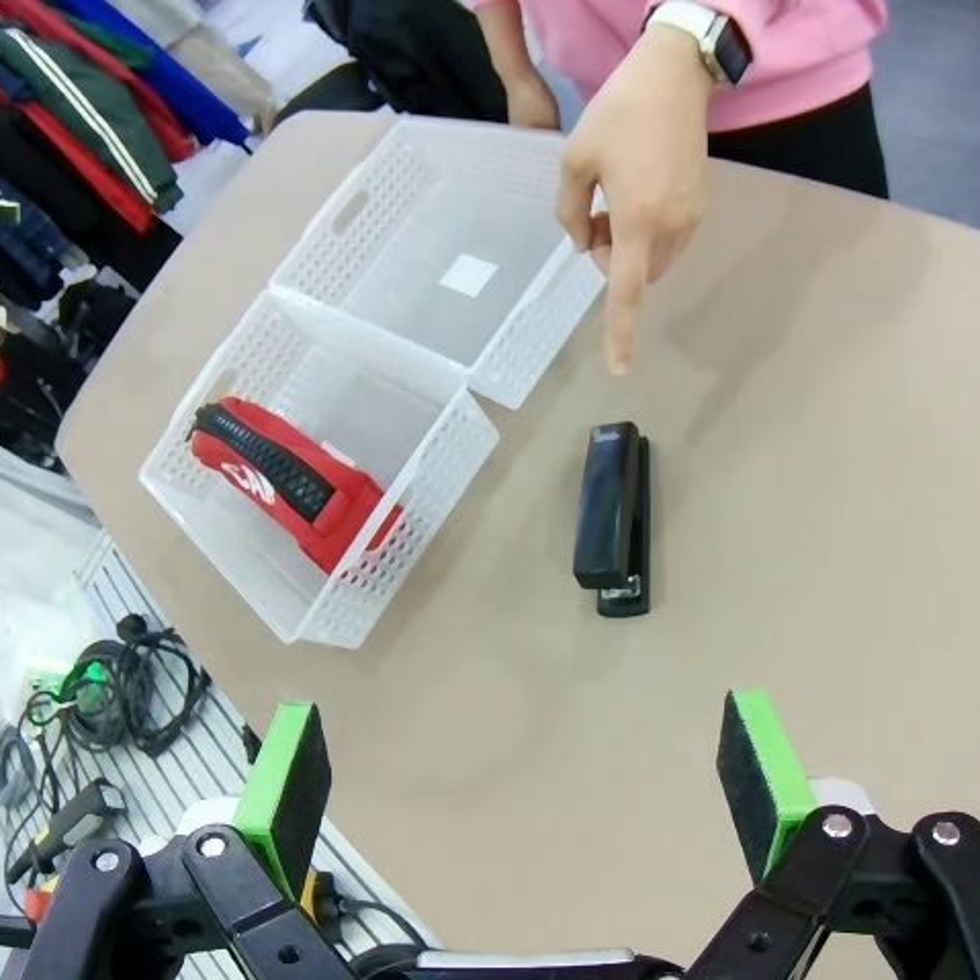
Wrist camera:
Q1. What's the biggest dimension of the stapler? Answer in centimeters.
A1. 11.9 centimetres.

